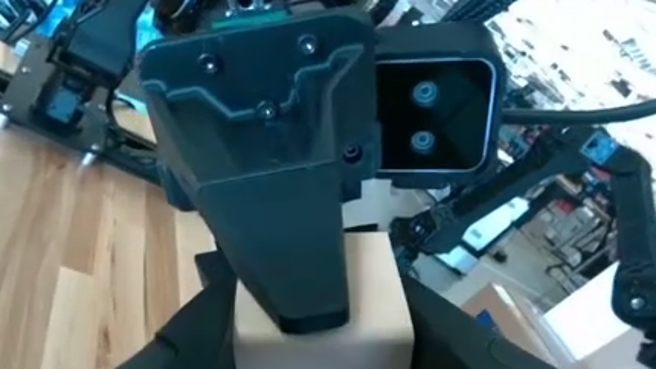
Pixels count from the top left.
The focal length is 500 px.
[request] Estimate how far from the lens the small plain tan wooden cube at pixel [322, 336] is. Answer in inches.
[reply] 3.3
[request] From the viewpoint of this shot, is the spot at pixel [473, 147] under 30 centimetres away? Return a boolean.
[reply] True
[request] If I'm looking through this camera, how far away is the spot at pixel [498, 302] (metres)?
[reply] 3.124
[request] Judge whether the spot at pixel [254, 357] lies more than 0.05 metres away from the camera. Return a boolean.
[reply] True
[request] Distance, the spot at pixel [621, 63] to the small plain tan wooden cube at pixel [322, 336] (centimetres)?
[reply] 461.9
